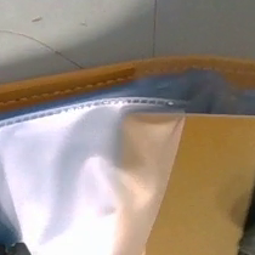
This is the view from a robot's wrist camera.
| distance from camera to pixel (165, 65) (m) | 0.150 |
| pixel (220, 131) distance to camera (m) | 0.145 |
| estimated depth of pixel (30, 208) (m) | 0.139 |
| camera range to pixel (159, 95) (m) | 0.148 |
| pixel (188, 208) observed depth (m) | 0.153 |
